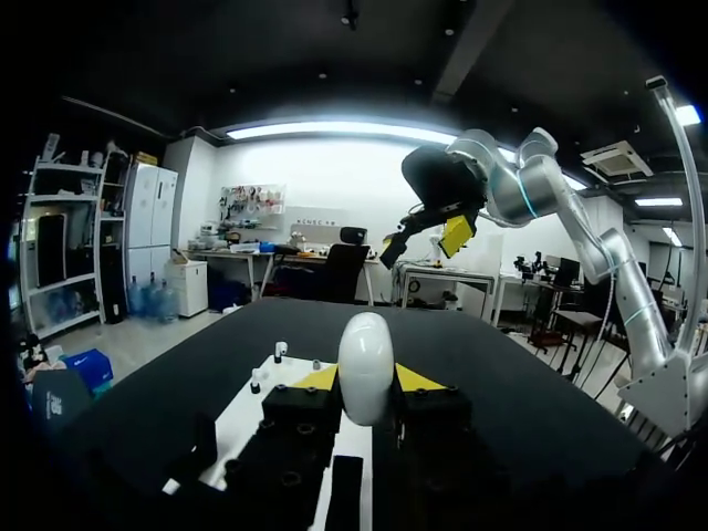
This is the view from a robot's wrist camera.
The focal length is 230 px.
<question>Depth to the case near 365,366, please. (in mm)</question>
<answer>Roughly 83 millimeters.</answer>
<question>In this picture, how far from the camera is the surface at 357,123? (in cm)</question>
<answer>Roughly 242.4 centimeters.</answer>
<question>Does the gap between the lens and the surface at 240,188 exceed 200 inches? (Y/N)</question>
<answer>N</answer>
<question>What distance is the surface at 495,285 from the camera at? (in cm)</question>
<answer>It's roughly 249.5 centimeters from the lens.</answer>
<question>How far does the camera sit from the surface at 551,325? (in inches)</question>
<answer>It's roughly 106.2 inches from the lens.</answer>
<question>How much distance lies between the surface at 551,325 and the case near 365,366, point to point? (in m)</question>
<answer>Best guess: 3.850 meters.</answer>
